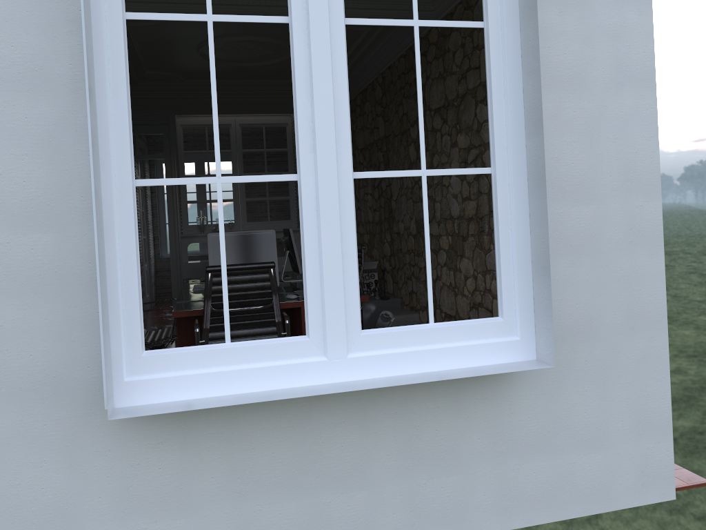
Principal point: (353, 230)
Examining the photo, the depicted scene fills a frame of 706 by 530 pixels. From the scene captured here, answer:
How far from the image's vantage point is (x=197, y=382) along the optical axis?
2.01 m

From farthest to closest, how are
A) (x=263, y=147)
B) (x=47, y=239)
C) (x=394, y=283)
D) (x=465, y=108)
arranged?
(x=263, y=147) → (x=394, y=283) → (x=465, y=108) → (x=47, y=239)

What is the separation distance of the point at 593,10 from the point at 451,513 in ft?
6.89

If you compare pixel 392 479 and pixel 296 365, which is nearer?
pixel 296 365

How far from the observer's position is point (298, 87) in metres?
2.11

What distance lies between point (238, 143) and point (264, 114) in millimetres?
518

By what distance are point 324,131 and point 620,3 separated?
55.8 inches

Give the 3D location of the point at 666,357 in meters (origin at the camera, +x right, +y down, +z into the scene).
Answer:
(1.33, 0.54, 2.59)

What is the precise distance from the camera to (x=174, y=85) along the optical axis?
727cm

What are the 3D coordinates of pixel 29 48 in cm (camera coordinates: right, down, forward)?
(-107, -60, 202)

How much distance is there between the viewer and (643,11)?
8.42 ft

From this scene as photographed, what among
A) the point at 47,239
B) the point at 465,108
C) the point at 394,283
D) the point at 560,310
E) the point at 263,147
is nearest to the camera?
the point at 47,239

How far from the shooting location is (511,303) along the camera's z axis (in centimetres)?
229

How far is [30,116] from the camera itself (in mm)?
2021

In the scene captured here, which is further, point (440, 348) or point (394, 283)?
point (394, 283)

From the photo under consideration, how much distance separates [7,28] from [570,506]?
2.74 m

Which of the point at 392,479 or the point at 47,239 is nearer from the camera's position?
the point at 47,239

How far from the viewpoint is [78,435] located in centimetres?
205

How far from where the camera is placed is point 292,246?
542 centimetres

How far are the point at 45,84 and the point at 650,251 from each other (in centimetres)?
241

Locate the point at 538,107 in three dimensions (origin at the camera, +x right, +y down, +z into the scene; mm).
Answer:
(666, -442, 2188)

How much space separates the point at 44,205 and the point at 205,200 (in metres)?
5.86

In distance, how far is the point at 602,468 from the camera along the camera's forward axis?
2521mm
